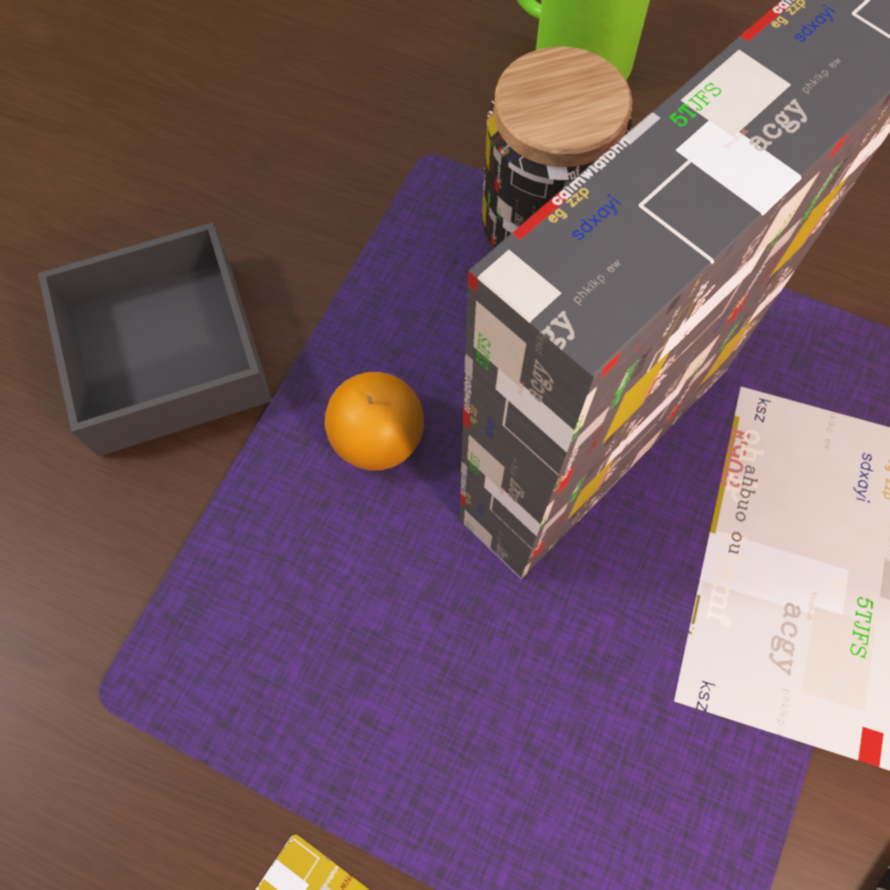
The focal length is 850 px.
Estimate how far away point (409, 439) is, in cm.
50.7
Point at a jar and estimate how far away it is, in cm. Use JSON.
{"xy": [547, 131], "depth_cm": 48.6}
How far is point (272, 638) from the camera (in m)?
0.504
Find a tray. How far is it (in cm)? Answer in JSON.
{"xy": [151, 340], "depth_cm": 57.3}
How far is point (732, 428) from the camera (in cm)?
55.1
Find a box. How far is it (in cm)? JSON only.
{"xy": [659, 267], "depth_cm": 26.7}
